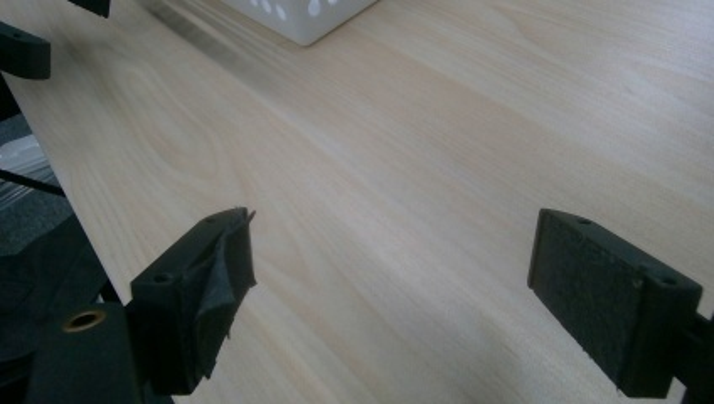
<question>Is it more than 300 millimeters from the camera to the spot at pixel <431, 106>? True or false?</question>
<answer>false</answer>
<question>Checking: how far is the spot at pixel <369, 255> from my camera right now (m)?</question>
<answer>0.150 meters</answer>
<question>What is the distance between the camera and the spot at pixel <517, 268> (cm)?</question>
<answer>13.8 centimeters</answer>
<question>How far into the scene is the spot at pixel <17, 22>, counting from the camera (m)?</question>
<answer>0.304 meters</answer>
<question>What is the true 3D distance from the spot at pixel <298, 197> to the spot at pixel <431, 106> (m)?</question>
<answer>0.083 meters</answer>
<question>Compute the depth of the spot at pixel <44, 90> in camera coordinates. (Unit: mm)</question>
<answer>246 millimeters</answer>
